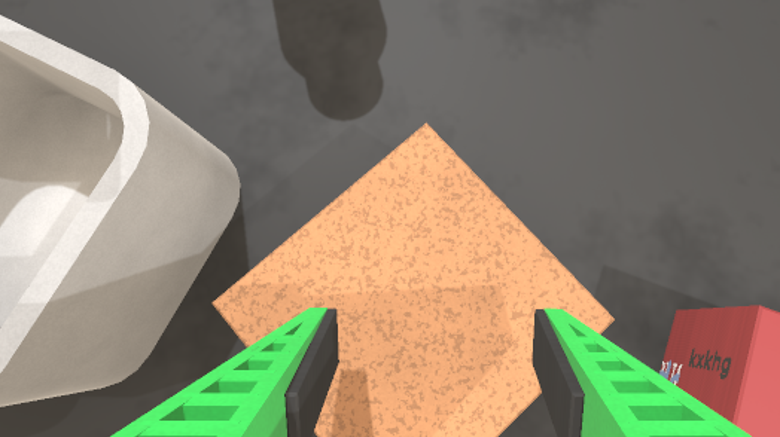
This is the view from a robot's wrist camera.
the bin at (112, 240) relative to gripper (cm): 9.5 left, 1.7 up, 2.8 forward
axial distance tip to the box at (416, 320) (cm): 1.9
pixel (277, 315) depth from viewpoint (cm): 14.6
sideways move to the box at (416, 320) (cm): 0.6 left
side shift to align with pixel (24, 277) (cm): 16.3 left
